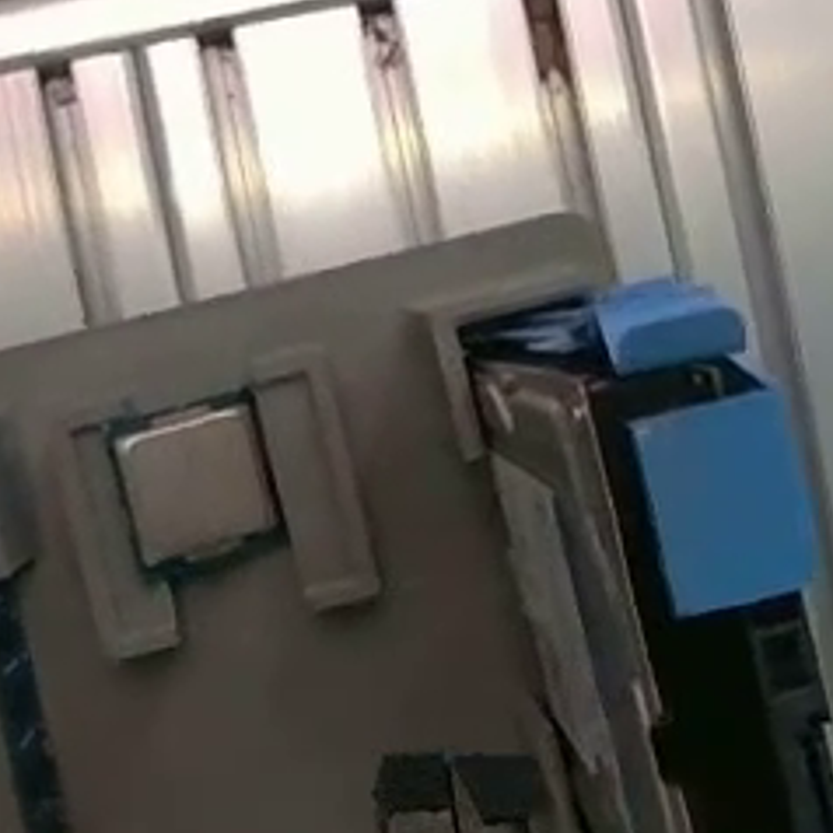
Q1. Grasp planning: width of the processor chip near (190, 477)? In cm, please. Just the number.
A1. 3

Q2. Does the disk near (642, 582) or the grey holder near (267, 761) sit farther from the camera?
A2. grey holder

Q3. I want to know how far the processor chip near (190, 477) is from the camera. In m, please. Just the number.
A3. 0.32

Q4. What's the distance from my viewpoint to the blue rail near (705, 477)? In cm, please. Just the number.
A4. 18

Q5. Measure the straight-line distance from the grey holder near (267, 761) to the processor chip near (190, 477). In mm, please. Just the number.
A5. 70

